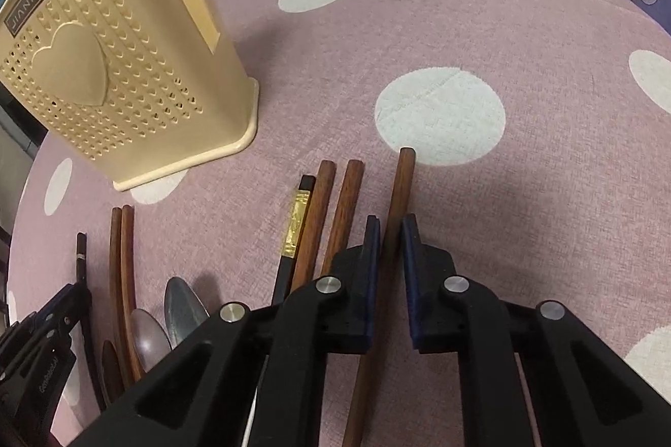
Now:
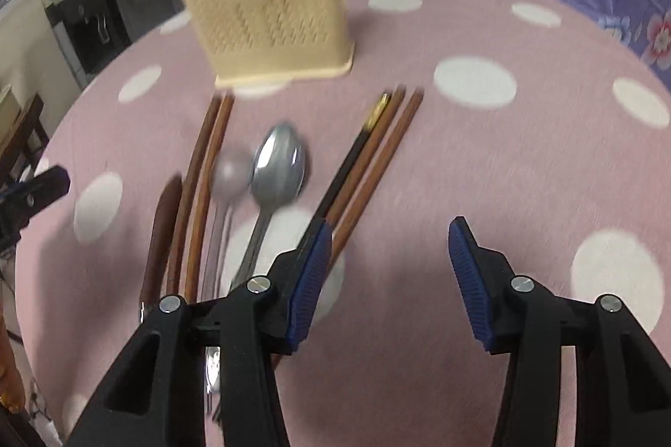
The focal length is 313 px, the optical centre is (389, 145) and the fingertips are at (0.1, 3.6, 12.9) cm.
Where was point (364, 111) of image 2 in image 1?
[280, 215]
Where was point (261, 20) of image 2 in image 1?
[114, 115]
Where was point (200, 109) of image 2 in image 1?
[107, 229]
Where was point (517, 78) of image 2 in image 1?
[501, 86]
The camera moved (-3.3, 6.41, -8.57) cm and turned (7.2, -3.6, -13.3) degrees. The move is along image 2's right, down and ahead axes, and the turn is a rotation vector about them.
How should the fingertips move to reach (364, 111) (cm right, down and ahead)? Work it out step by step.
Match in image 1: (280, 215)
Lens distortion: small
Without the rotation = (280, 215) rotated by (-7.2, 3.6, 13.3) degrees = (281, 230)
Parallax in y = 230 - 111 = 119 px
Pixels from centre = 230 - 145 = 85 px
Depth = (focal length × move down - pixels from centre × move ahead) / parallax = (313 × 6.41 - 85 × (-8.57)) / 119 = (2006.33 - (-728.45)) / 119 = 2734.78 / 119 = 23.0 cm
Right of the camera = (x - centre x) × depth / focal length = (364 - 389) × 23.0 / 313 = -1.8 cm
Down from the camera = (y - centre y) × depth / focal length = (111 - 145) × 23.0 / 313 = -2.5 cm
Offset = (right, down, depth) - fingertips = (-1.8, -2.5, 23.0) - (0.1, 3.6, 12.9) = (-1.9, -6.1, 10.1) cm
Between the fingers? no
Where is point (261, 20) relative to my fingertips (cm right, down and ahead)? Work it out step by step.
Match in image 1: (114, 115)
Lens distortion: too large to triangulate
Estimated depth ≈ 21.6 cm
Right of the camera ≈ -10.0 cm
Down from the camera ≈ -9.9 cm
Offset = (right, down, depth) - fingertips = (-10.0, -9.9, 21.6) - (0.1, 3.6, 12.9) = (-10.1, -13.5, 8.7) cm
Between the fingers? no
